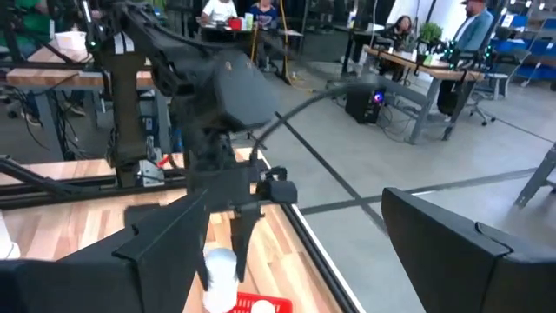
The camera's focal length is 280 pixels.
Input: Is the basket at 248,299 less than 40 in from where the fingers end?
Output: Yes
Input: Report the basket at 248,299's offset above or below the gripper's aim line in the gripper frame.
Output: 12.8 in down
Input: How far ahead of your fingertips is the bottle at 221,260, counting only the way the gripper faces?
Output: 5.9 in
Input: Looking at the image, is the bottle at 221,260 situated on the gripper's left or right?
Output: Left
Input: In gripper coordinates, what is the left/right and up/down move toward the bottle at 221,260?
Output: 2.8 in left and 6.3 in down
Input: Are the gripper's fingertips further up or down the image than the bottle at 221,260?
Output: Up
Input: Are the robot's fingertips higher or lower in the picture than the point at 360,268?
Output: Higher
